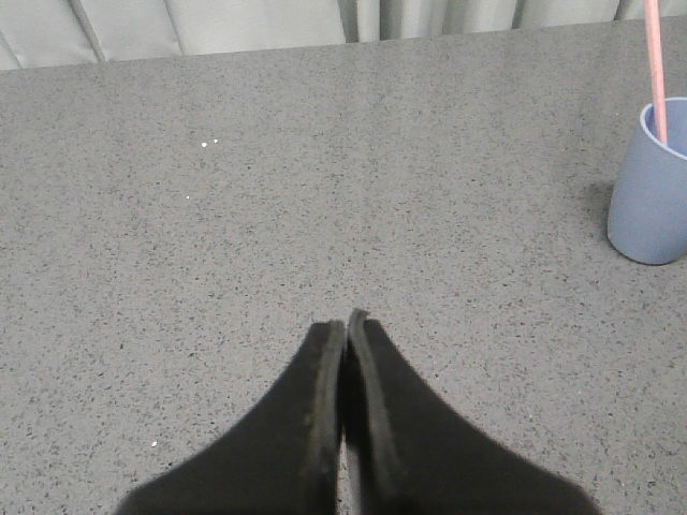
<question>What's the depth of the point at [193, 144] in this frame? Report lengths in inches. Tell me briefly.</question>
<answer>In this image, the depth of the point at [193, 144] is roughly 20.2 inches.</answer>
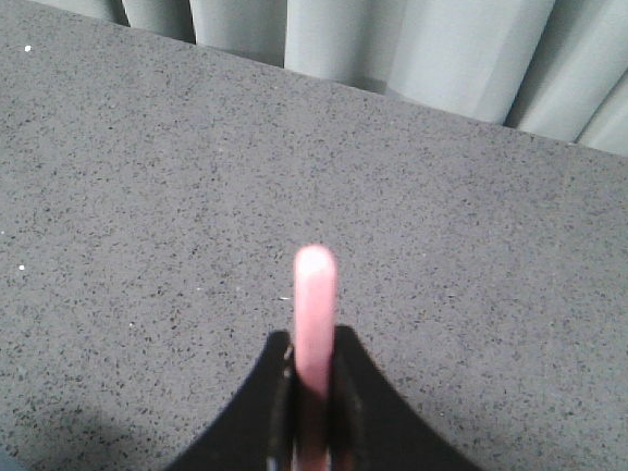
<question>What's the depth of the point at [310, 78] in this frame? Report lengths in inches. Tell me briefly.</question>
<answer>In this image, the depth of the point at [310, 78] is roughly 17.2 inches.</answer>
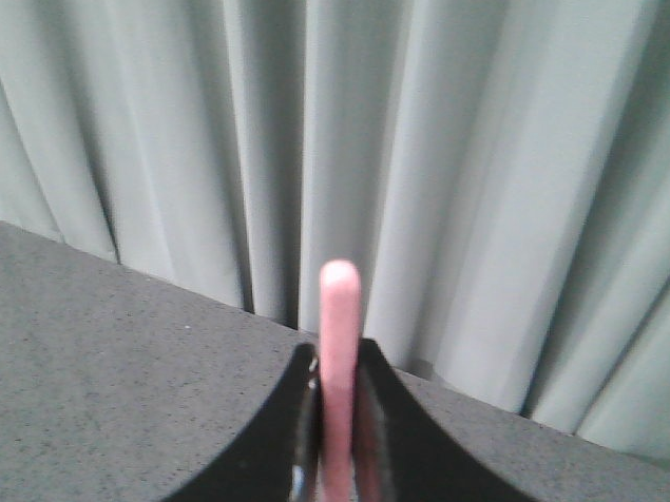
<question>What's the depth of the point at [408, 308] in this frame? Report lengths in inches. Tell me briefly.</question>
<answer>In this image, the depth of the point at [408, 308] is roughly 22.6 inches.</answer>
